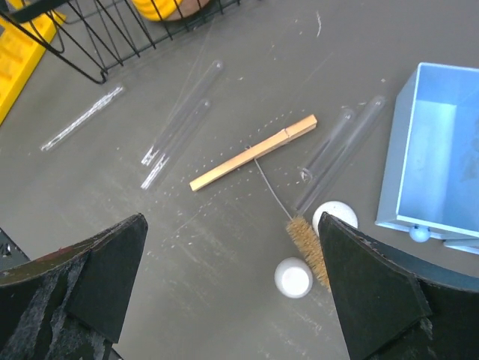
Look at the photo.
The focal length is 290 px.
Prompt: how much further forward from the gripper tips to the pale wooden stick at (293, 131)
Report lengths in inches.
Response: Approx. 7.9 inches

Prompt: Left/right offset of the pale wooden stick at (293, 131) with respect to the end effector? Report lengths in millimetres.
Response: Right 71 millimetres

